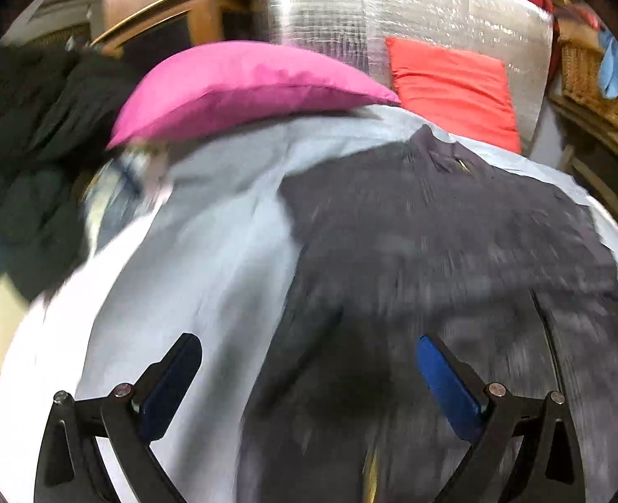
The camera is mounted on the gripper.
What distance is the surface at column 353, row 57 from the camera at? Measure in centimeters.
61.7
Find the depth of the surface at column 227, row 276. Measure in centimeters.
21.4
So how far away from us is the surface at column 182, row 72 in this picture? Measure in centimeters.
23.8
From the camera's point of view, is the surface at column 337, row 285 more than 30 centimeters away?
No.
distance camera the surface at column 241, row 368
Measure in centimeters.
15.1
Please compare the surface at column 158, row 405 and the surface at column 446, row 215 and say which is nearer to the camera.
surface at column 158, row 405
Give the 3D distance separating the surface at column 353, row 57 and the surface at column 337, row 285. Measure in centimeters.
76.9
